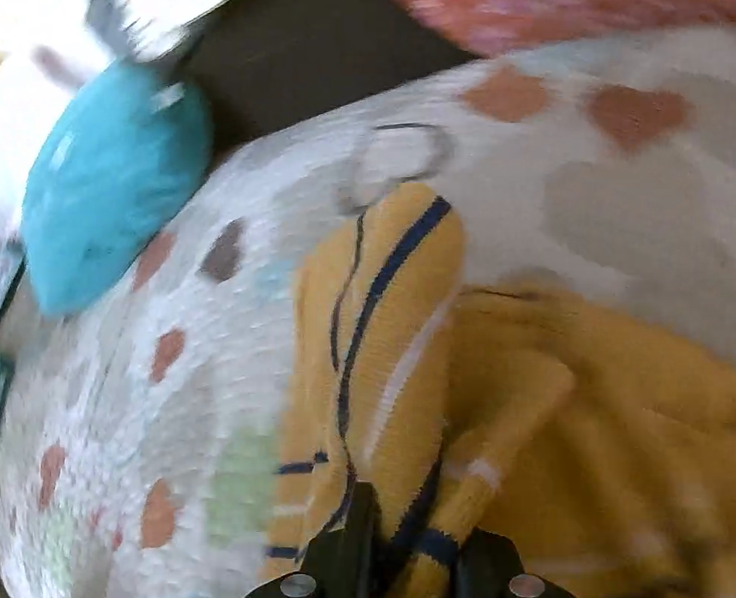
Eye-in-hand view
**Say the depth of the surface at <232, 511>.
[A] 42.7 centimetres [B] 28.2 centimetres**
B

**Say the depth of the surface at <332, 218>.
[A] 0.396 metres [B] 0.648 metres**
A

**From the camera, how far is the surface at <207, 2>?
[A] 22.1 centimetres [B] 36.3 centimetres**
B

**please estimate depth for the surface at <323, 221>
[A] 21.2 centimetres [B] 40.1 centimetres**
B

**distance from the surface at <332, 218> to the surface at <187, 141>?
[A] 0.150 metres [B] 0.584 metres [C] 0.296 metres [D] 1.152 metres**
C

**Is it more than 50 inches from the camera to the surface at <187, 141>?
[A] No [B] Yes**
A

